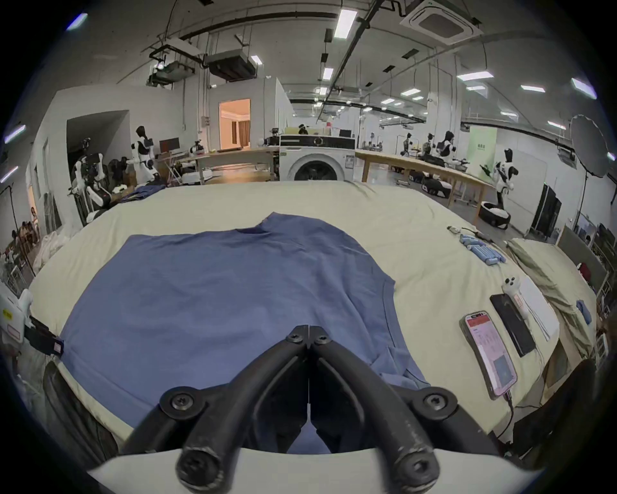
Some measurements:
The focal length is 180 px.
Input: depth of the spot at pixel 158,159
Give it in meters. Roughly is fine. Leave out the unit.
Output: 3.28
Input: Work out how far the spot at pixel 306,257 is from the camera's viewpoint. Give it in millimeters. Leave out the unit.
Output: 356
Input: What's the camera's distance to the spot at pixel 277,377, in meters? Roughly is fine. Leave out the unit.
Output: 0.07
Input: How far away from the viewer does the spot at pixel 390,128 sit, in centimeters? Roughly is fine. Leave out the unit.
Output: 605
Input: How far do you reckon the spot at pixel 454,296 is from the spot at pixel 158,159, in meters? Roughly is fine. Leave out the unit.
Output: 5.60
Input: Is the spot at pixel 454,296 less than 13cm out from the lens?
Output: No
